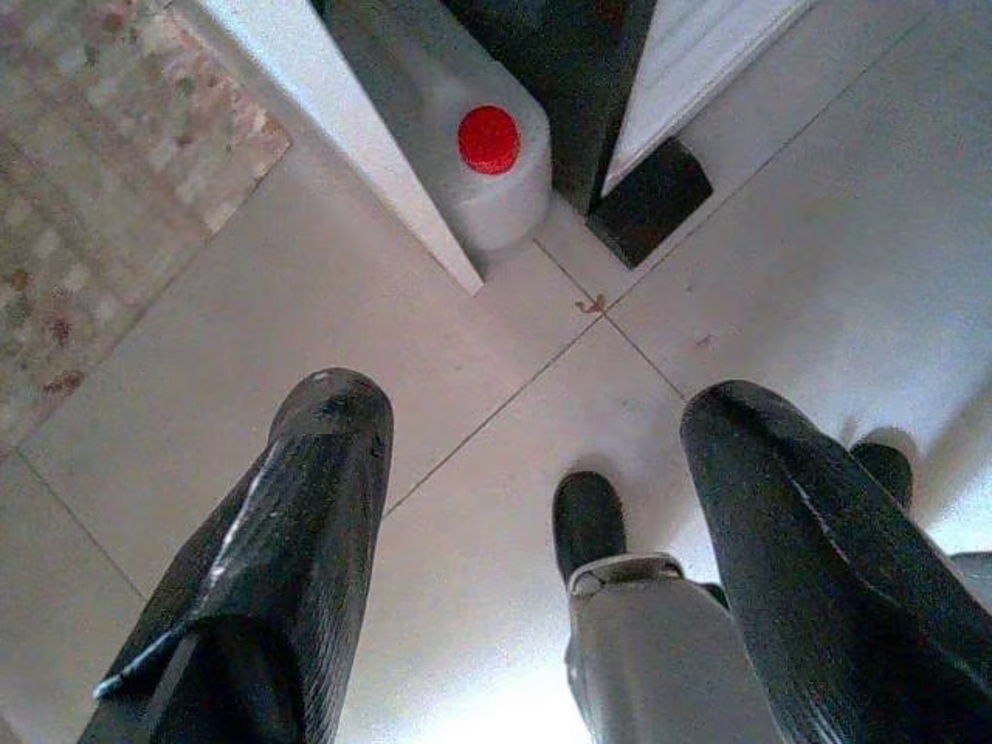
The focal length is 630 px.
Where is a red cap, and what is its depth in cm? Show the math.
Location: (489, 161)
Edge pixels: (489, 106), (489, 175)
Size in the image = 175 - 106 = 69 px
Actual size ~ 4.8 cm
Depth = focal length * actual size / size in the image = 630 * 4.8 / 69 = 43.8 cm
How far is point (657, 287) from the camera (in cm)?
65.1
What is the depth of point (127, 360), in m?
0.717
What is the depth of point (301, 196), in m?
0.698
